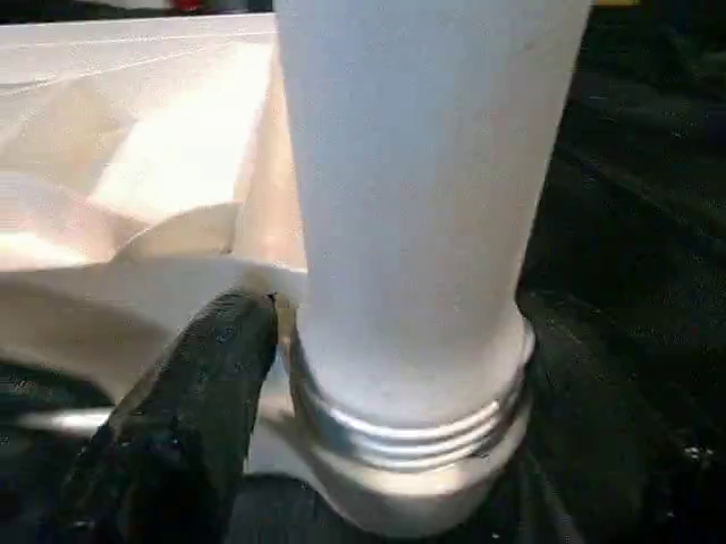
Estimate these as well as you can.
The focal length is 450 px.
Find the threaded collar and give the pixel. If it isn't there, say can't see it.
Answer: (408,449)
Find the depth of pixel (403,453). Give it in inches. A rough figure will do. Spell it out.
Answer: three inches
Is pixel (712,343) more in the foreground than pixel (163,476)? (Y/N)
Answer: N
